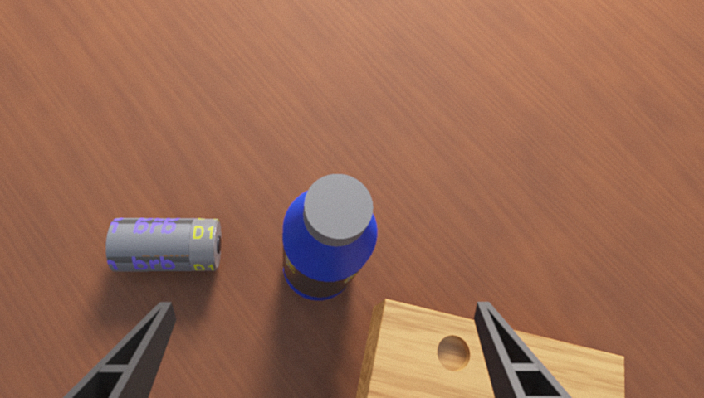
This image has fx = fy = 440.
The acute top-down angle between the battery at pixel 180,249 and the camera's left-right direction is 2 deg.
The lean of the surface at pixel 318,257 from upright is 25 deg.
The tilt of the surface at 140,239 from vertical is 87 deg.
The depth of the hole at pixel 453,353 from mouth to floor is 0.7 centimetres.
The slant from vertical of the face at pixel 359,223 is 90 deg.
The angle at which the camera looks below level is 68 deg.
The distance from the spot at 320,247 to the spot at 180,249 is 10.7 centimetres.
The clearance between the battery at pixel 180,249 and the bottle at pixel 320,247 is 4.0 centimetres.
